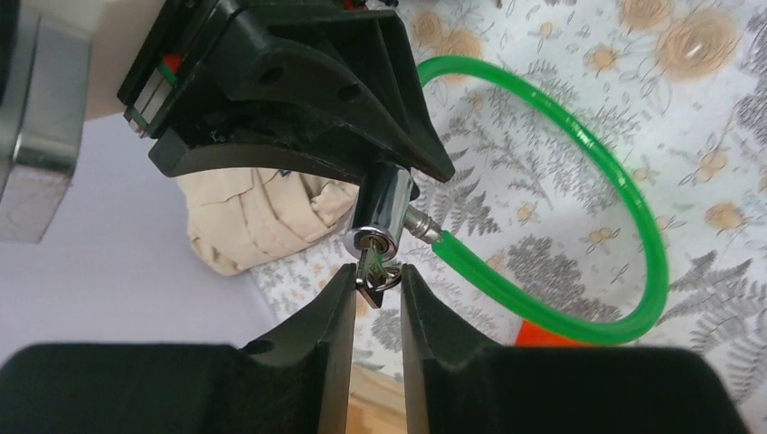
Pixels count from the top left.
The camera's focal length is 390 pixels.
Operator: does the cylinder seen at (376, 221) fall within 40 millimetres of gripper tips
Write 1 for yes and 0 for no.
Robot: 1
